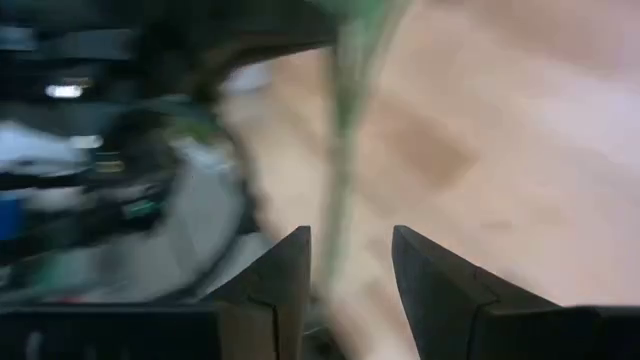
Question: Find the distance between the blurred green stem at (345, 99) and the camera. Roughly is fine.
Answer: Around 367 millimetres

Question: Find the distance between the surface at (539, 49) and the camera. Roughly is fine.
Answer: Around 247 millimetres

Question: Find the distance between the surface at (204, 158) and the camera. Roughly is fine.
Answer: Around 530 millimetres

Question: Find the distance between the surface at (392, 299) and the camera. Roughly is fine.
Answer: Around 310 millimetres

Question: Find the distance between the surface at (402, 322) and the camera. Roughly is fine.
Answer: Around 301 millimetres

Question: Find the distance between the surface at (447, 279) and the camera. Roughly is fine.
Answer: Around 67 millimetres

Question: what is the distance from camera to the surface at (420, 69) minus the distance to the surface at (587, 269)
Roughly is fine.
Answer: Around 91 millimetres

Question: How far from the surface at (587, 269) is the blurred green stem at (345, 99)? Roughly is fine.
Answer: Around 262 millimetres

